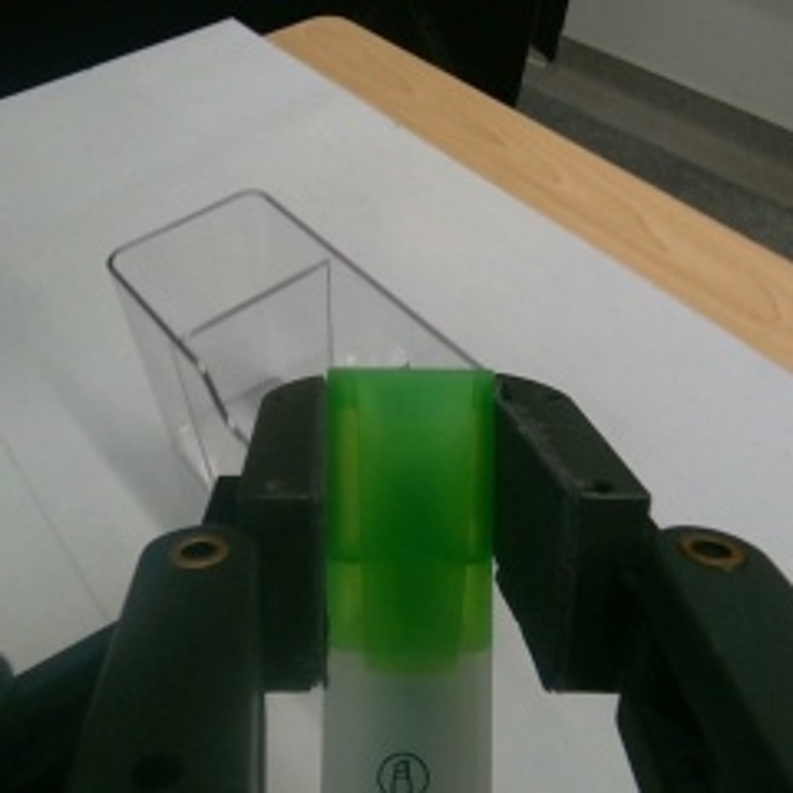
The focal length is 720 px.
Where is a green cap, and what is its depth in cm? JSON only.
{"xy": [408, 414], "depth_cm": 8.1}
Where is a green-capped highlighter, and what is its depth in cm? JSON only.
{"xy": [408, 708], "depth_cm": 7.8}
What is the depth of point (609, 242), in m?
0.419
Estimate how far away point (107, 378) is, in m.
0.334
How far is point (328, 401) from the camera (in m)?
0.085
